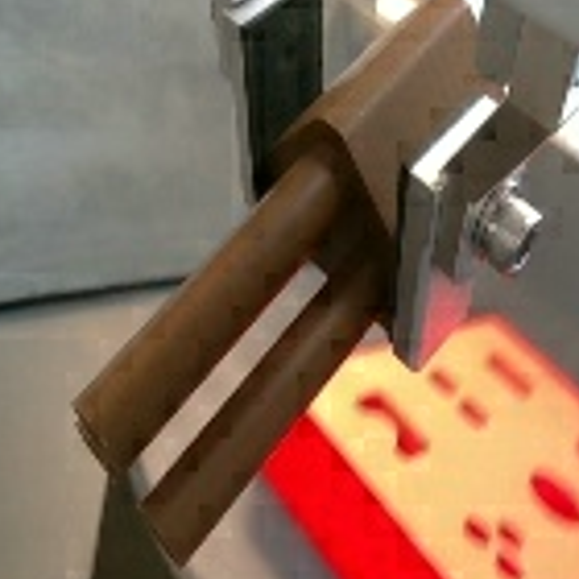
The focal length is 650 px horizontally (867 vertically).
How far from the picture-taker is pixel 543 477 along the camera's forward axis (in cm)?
36.6

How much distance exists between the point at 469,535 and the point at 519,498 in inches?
2.13

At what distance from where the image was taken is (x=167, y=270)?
1.550 feet

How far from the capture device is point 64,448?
1.084 feet

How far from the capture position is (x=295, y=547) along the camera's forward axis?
1.101ft

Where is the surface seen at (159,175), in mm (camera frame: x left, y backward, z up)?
(94, -483, 61)

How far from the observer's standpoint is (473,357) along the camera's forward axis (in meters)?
0.44

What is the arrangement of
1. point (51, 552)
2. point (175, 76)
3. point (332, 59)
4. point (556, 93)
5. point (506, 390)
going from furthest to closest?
point (332, 59), point (175, 76), point (506, 390), point (51, 552), point (556, 93)

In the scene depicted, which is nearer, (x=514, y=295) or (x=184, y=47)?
(x=184, y=47)

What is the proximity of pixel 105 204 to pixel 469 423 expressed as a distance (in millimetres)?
263

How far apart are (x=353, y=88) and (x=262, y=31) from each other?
2.1 centimetres

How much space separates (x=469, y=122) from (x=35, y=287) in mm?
342

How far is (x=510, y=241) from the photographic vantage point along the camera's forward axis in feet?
0.36

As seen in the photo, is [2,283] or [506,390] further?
[506,390]

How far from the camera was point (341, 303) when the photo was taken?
5.09 inches

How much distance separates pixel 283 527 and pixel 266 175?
0.23 m

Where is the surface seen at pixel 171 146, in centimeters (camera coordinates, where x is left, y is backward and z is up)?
(8.8, -49.7, 7.9)

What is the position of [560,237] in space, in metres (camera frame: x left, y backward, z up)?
(-0.236, -0.555, 0.033)

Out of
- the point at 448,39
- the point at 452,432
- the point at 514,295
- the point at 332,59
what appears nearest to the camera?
the point at 448,39

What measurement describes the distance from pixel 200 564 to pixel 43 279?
0.18 metres

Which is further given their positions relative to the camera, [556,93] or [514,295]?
[514,295]

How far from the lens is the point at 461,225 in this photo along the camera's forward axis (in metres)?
0.11

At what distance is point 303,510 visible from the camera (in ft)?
1.13
